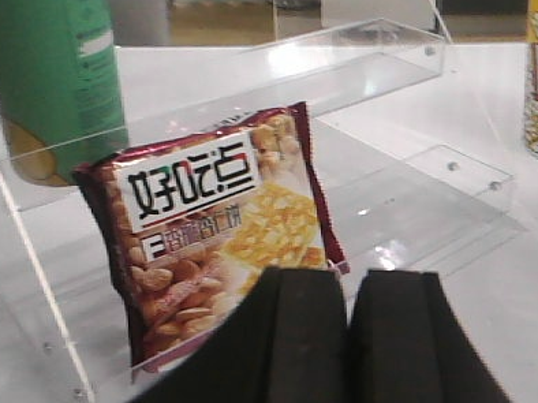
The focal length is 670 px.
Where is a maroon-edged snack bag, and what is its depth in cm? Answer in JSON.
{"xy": [204, 209], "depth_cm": 37.1}
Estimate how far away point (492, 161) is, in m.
0.63
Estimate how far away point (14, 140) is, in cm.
36.3
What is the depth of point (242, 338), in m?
0.09
